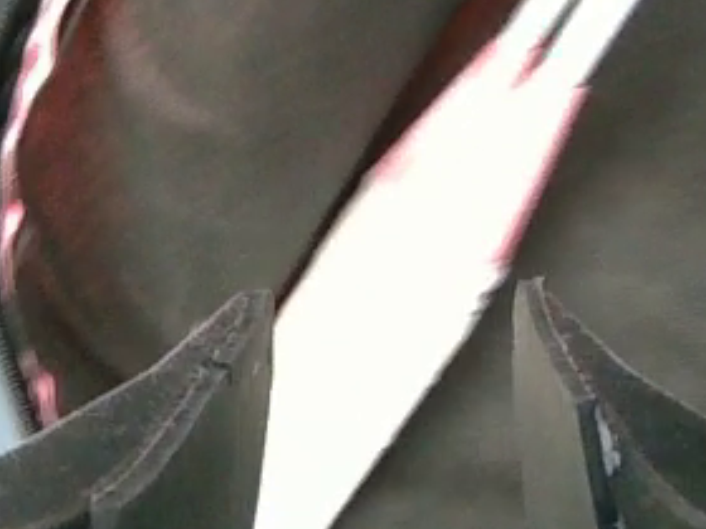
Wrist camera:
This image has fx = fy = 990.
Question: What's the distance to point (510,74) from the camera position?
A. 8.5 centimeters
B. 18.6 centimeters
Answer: B. 18.6 centimeters

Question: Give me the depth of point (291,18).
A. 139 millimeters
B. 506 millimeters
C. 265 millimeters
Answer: A. 139 millimeters

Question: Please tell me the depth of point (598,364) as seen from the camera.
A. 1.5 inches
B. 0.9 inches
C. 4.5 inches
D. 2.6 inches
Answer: C. 4.5 inches

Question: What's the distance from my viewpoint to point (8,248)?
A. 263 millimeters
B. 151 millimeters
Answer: B. 151 millimeters

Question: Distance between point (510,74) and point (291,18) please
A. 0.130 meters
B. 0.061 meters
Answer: B. 0.061 meters

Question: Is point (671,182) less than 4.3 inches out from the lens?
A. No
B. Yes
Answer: A. No

